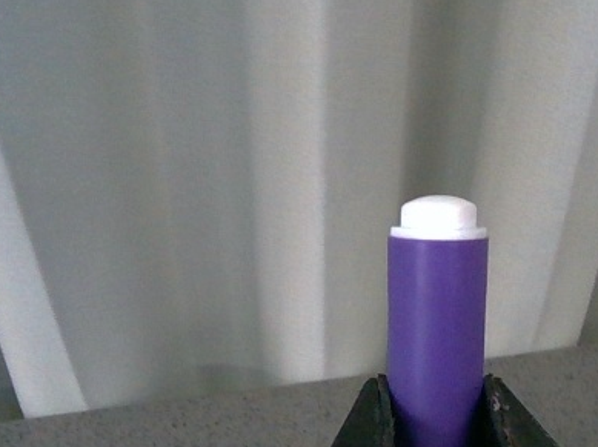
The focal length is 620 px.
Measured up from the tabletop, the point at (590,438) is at 0 cm.
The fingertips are 22 cm off the tabletop.
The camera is 29 cm above the tabletop.
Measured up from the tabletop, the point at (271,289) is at 7 cm.
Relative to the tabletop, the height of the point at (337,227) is 13 cm.
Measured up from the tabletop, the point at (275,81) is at 21 cm.
